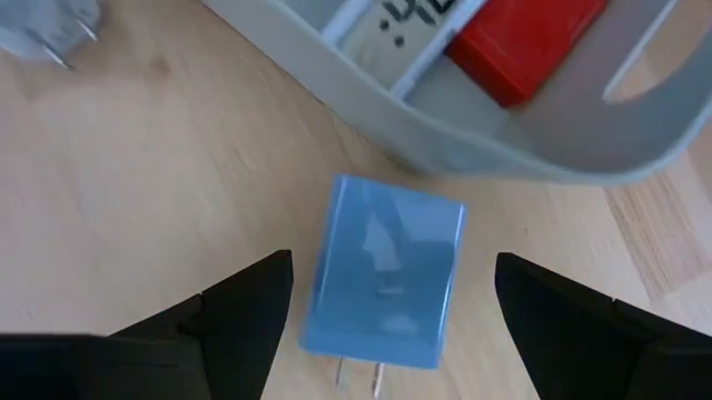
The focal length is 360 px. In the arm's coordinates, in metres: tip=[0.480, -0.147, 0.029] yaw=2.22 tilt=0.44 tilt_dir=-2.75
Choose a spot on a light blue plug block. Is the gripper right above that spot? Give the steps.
Light blue plug block: pixel (383, 272)
Going straight down, the gripper lands at: (388, 265)
Gap right in the image ≈ -0.001 m
Gap up in the image ≈ -0.003 m
Image right, in the arm's axes = (cos(yaw), sin(yaw)) = (cos(2.22), sin(2.22)) = (-0.605, 0.797)
Image up, in the arm's axes = (-sin(yaw), cos(yaw)) = (-0.797, -0.605)
Move = gap right × image right + gap up × image up = -0.001 × (-0.605, 0.797) + (-0.003) × (-0.797, -0.605) = (0.003, 0.001) m
New position = tip + move = (0.480, -0.147) + (0.003, 0.001) = (0.483, -0.146) m
Length of the move = √(0.003² + 0.001²) = 0.003 m
Lined up (within 0.02 m)? 0.003 < 0.02, so yes
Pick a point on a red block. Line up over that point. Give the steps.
Red block: pixel (523, 45)
Going straight down, the gripper lands at: (388, 265)
Gap right in the image ≈ 0.053 m
Gap up in the image ≈ 0.079 m
Image right, in the arm's axes = (cos(yaw), sin(yaw)) = (cos(2.22), sin(2.22)) = (-0.605, 0.797)
Image up, in the arm's axes = (-sin(yaw), cos(yaw)) = (-0.797, -0.605)
Move = gap right × image right + gap up × image up = 0.053 × (-0.605, 0.797) + 0.079 × (-0.797, -0.605) = (-0.095, -0.006) m
New position = tip + move = (0.480, -0.147) + (-0.095, -0.006) = (0.385, -0.153) m
Length of the move = √((-0.095)² + (-0.006)²) = 0.095 m
Lined up to begin with (within 0.02 m)? 0.095 ≥ 0.02, so no
